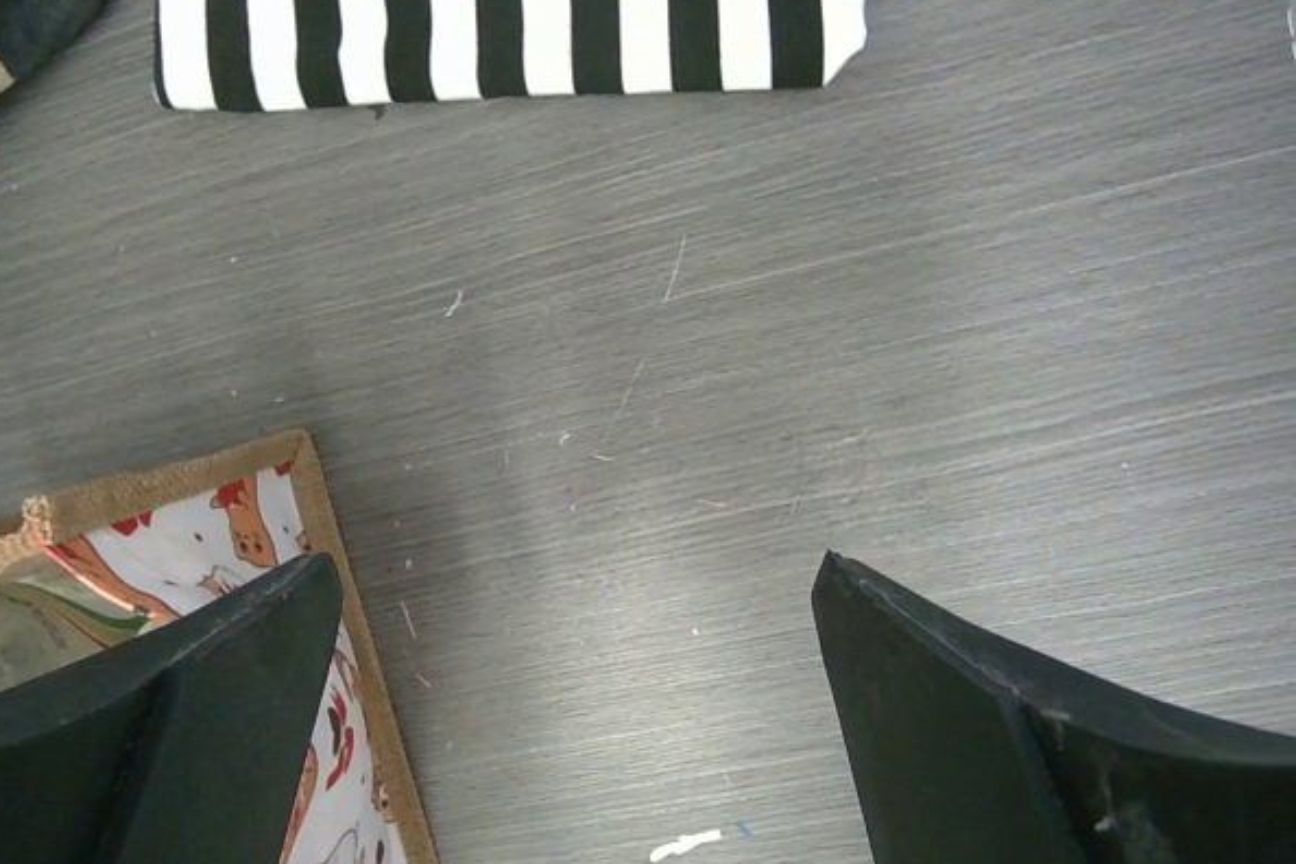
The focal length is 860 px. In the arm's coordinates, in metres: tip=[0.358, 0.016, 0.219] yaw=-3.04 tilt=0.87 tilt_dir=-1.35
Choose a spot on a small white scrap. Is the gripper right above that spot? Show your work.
Small white scrap: at (681, 843)
Going straight down, the gripper lands at: (650, 508)
Offset right in the picture ≈ 0.013 m
Offset up in the picture ≈ -0.142 m
Picture right, in the arm's axes = (cos(yaw), sin(yaw)) = (cos(-3.04), sin(-3.04)) = (-0.995, -0.101)
Picture up, in the arm's axes = (-sin(yaw), cos(yaw)) = (0.101, -0.995)
Move = offset right × picture right + offset up × picture up = 0.013 × (-0.995, -0.101) + (-0.142) × (0.101, -0.995) = (-0.027, 0.140) m
Target = tip + move = (0.358, 0.016) + (-0.027, 0.140) = (0.331, 0.156) m
Distance to move = √((-0.027)² + 0.140²) = 0.143 m
Lined up (within 0.02 m)? 0.143 ≥ 0.02, so no
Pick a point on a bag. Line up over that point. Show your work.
Bag: at (271, 22)
Going straight down, the gripper lands at: (650, 508)
Offset right in the picture ≈ -0.156 m
Offset up in the picture ≈ 0.201 m
Picture right, in the arm's axes = (cos(yaw), sin(yaw)) = (cos(-3.04), sin(-3.04)) = (-0.995, -0.101)
Picture up, in the arm's axes = (-sin(yaw), cos(yaw)) = (0.101, -0.995)
Move = offset right × picture right + offset up × picture up = -0.156 × (-0.995, -0.101) + 0.201 × (0.101, -0.995) = (0.176, -0.184) m
Target = tip + move = (0.358, 0.016) + (0.176, -0.184) = (0.534, -0.168) m
Distance to move = √(0.176² + (-0.184)²) = 0.255 m
Lined up to begin with (within 0.02 m)? 0.255 ≥ 0.02, so no
